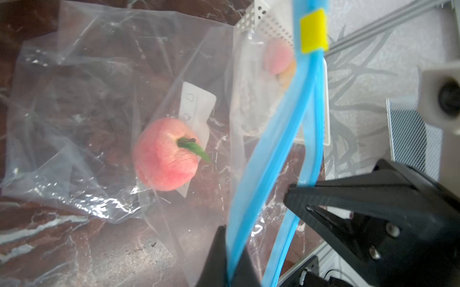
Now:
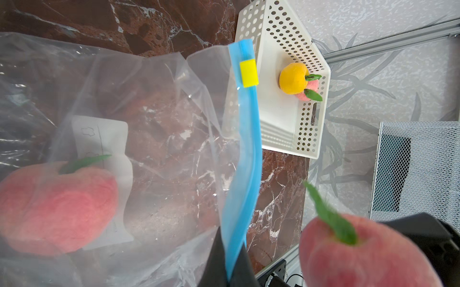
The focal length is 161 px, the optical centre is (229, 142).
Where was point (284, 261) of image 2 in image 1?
[315, 256]
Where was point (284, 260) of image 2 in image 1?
[315, 256]
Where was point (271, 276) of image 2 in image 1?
[304, 272]
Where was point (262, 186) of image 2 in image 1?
[279, 179]
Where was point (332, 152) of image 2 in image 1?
[345, 140]
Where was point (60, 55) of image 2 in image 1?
[103, 82]
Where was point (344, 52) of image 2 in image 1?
[338, 44]
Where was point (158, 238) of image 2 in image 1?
[190, 229]
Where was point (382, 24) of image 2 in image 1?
[368, 11]
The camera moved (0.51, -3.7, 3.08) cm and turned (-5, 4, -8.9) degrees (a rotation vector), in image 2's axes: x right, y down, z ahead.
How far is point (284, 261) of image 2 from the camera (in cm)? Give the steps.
Match in image 1: (315, 256)
Lens distortion: small, but non-square pixels can throw off triangulation
Depth ≈ 54.8 cm
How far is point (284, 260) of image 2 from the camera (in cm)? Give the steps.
Match in image 1: (315, 256)
Lens distortion: small, but non-square pixels can throw off triangulation
Depth ≈ 55.5 cm
